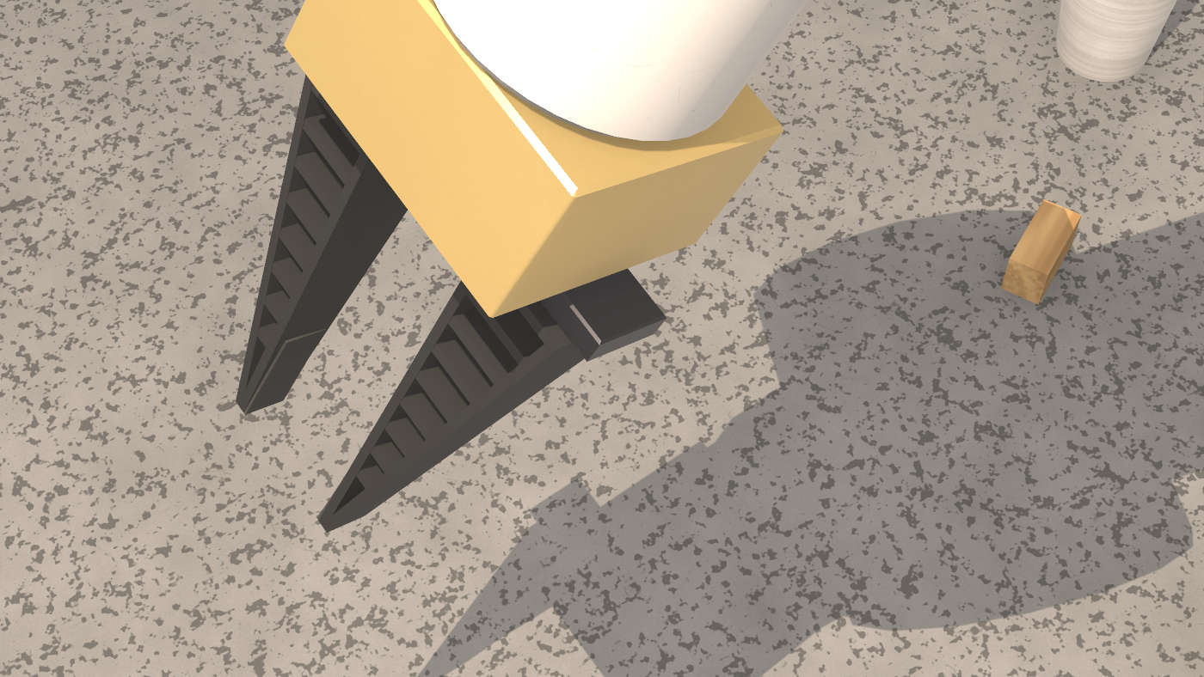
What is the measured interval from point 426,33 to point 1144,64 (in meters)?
0.704

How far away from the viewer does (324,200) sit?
363 mm

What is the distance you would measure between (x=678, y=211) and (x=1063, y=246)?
54.9 cm

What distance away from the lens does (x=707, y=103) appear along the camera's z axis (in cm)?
30.0

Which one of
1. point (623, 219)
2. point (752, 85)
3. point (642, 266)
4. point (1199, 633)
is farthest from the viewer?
point (752, 85)

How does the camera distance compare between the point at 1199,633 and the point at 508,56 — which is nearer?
the point at 508,56

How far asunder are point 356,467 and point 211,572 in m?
0.416

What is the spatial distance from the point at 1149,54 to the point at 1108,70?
0.080 feet

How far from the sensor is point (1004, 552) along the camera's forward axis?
30.63 inches

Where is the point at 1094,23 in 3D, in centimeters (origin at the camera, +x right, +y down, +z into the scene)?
(24.1, -15.4, 89.2)

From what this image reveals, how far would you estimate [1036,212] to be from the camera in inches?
33.46

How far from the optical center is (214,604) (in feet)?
2.527

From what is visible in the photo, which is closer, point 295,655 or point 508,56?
point 508,56

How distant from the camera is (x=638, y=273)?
0.863 meters

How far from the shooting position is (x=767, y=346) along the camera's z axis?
839 mm

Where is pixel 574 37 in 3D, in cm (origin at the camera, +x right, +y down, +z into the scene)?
(-0.4, -4.7, 28.3)

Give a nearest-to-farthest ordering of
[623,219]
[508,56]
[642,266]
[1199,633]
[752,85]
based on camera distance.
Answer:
[508,56] < [623,219] < [1199,633] < [642,266] < [752,85]

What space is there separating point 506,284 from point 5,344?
0.600m

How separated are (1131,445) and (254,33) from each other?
0.487 meters

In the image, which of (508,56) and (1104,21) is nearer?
(508,56)

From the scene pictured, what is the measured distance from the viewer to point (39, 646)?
761 mm

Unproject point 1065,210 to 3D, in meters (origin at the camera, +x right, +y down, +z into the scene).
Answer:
(0.216, -0.060, 0.850)

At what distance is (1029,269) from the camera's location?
83.4cm
